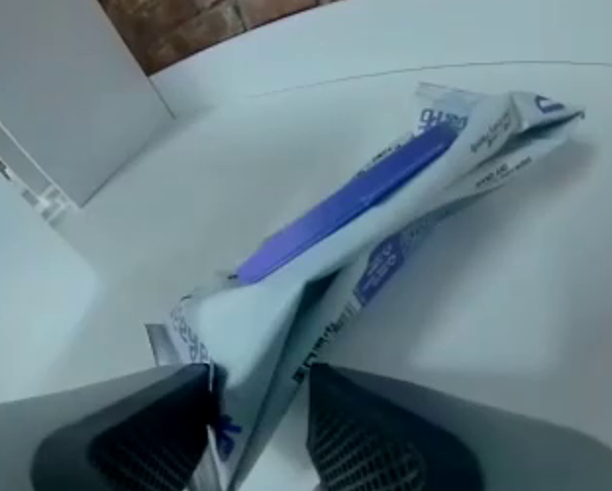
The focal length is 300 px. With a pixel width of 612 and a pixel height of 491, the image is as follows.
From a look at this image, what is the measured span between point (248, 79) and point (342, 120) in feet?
0.594

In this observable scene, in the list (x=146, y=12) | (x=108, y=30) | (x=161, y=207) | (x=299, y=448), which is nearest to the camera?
(x=299, y=448)

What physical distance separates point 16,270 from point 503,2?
429 millimetres

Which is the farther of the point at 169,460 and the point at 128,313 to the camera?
the point at 128,313

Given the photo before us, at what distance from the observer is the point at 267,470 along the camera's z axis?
0.101 m

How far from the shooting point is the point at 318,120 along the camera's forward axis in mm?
257

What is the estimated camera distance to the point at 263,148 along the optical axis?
0.848 ft

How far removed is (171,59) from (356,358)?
568 millimetres

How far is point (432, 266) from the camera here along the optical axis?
0.445 feet

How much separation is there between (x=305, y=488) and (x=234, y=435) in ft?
0.112

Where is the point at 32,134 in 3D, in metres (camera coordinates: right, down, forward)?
(-0.343, -0.138, 0.265)

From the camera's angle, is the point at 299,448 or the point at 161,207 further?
the point at 161,207

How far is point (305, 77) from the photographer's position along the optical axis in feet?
1.032

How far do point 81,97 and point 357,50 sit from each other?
36.8 centimetres

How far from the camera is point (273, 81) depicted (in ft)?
1.093

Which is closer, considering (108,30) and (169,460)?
(169,460)

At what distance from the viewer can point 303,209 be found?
0.620ft

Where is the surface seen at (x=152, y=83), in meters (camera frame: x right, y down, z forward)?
(-0.246, -0.266, 0.402)

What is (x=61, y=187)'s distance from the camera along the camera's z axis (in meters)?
0.314

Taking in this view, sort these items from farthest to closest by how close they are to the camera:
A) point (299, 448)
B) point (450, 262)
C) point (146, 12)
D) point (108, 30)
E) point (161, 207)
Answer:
1. point (146, 12)
2. point (108, 30)
3. point (161, 207)
4. point (450, 262)
5. point (299, 448)

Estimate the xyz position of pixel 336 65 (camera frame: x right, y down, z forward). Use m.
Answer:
(0.038, -0.192, 0.290)

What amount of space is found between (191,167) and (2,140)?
0.270 metres

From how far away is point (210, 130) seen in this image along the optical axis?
13.25 inches
